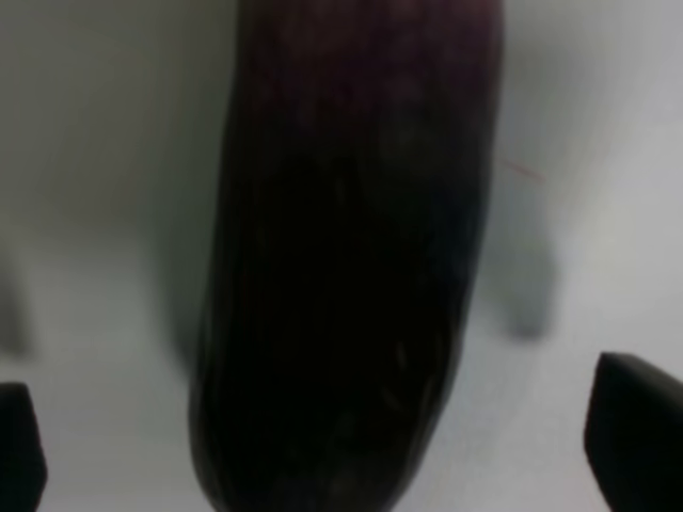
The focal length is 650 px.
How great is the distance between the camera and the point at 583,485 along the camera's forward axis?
17.6 centimetres

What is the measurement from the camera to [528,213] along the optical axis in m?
0.139

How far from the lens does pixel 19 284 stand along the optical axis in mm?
139

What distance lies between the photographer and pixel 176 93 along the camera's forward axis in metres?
0.124

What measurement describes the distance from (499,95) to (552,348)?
63 millimetres

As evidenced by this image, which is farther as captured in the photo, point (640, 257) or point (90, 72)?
point (640, 257)

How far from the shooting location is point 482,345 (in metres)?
0.153

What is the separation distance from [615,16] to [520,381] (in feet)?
0.271

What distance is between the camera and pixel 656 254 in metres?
0.146

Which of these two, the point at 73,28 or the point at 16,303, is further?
the point at 16,303

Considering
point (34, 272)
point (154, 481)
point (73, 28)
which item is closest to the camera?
point (73, 28)

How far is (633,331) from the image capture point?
0.506 feet

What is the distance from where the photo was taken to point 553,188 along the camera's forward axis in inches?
5.40

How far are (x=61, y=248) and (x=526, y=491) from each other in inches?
5.11

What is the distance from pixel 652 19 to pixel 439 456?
110 mm

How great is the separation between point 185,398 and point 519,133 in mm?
95

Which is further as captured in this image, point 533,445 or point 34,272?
point 533,445

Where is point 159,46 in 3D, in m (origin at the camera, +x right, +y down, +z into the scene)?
(-0.034, -0.041, 0.120)

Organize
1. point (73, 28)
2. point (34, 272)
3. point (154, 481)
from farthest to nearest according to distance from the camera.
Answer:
point (154, 481) → point (34, 272) → point (73, 28)

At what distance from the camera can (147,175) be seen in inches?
5.13

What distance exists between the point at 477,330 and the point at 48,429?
0.340ft

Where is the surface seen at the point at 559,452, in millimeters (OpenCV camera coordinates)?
(54, 47, 170)

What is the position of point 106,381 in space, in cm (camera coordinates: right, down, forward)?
(-5.5, 2.6, 15.1)
